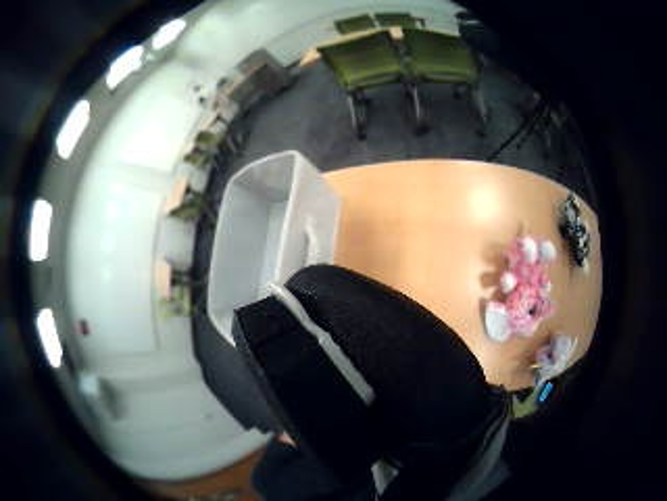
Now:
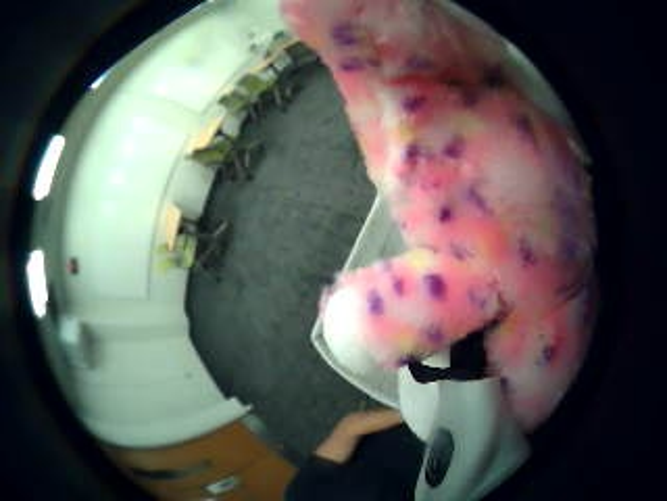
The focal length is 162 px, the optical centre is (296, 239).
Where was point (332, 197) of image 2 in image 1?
hidden
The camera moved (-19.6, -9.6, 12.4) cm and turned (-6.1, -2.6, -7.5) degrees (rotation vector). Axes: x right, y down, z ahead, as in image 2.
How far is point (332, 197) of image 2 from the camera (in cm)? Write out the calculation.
Match in image 1: hidden, so can't triangulate
Depth by eye ≈ 120.5 cm
